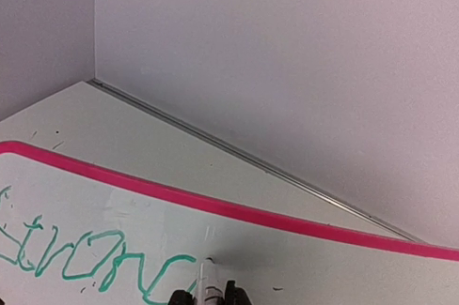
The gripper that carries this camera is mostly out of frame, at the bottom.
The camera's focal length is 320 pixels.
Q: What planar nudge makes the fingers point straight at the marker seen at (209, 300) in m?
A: 0.002m to the left, 0.011m up
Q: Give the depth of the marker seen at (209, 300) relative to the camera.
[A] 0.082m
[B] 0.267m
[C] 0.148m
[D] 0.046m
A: A
